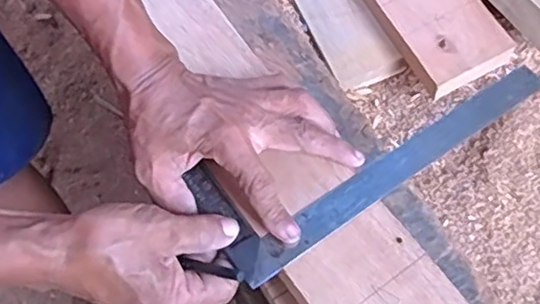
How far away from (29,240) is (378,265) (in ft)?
0.757

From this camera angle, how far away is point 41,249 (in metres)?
0.373

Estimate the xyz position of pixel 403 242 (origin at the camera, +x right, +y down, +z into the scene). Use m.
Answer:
(0.098, 0.066, 0.437)

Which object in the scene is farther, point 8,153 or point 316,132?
point 8,153

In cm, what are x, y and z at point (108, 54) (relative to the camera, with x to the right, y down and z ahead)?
(-11.0, -6.7, 42.9)

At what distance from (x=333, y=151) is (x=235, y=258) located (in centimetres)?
10.8

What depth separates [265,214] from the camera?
42.9 cm

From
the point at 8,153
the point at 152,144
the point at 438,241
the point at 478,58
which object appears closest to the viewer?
the point at 152,144

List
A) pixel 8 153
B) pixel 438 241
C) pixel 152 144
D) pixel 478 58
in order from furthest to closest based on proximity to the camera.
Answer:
pixel 8 153, pixel 478 58, pixel 438 241, pixel 152 144

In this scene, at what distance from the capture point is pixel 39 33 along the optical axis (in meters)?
1.404

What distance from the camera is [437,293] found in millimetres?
419

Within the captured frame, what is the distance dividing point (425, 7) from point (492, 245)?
287 mm

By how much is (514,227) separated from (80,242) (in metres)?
0.491

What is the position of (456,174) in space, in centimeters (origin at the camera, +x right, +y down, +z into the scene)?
(21.8, 2.6, 69.9)

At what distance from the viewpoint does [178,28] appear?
1.753ft

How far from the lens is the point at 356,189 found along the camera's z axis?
459 millimetres

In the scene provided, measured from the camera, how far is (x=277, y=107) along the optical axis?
0.463m

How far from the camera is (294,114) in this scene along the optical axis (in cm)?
46.3

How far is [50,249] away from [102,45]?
144mm

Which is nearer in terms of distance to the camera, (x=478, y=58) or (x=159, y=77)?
(x=159, y=77)

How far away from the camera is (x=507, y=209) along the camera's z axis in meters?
0.677

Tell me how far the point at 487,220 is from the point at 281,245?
336mm

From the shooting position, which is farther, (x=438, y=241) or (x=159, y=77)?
(x=438, y=241)
